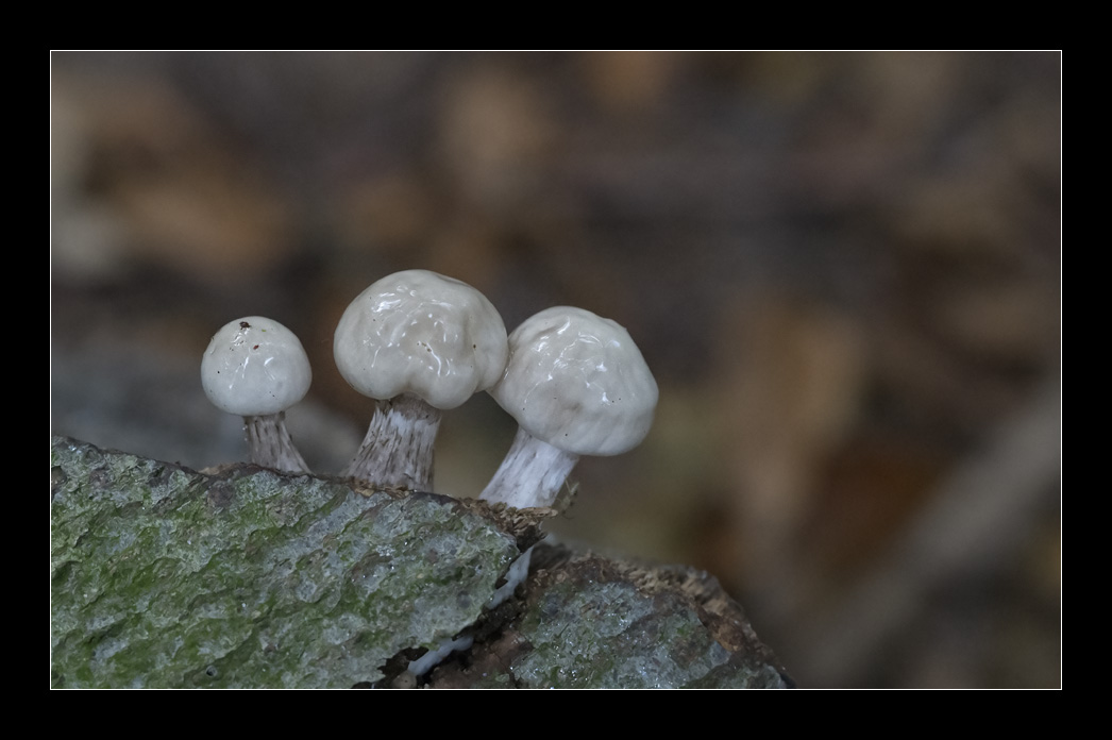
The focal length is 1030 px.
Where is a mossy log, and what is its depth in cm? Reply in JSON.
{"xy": [356, 588], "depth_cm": 11.5}
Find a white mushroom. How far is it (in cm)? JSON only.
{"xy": [415, 367], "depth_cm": 11.8}
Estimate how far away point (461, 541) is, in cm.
11.5
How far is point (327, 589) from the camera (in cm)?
11.5
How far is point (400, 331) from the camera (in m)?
0.12
